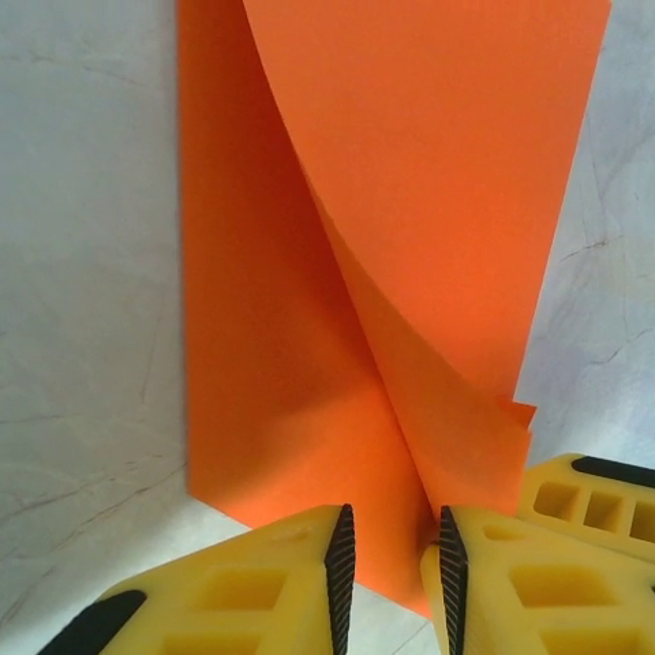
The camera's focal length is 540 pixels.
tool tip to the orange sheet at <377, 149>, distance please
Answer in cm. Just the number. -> 6.9
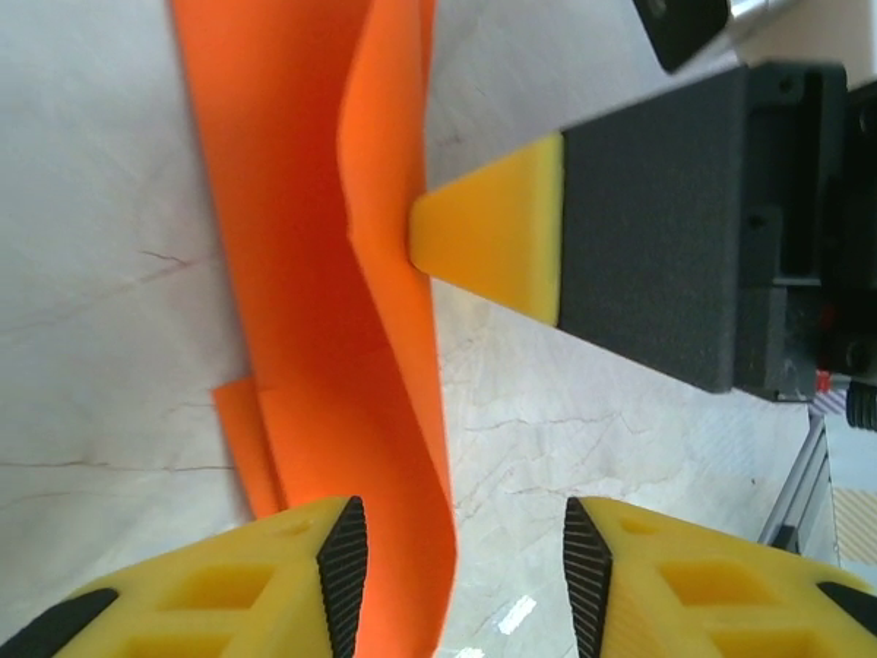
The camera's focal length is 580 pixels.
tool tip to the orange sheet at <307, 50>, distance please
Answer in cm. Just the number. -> 11.1
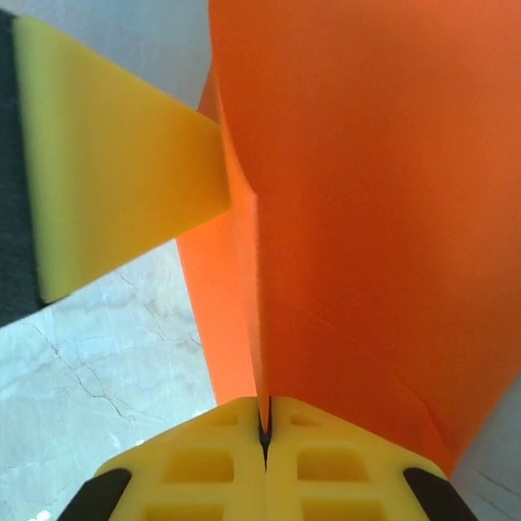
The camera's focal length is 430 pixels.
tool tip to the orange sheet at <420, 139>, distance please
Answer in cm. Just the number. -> 6.5
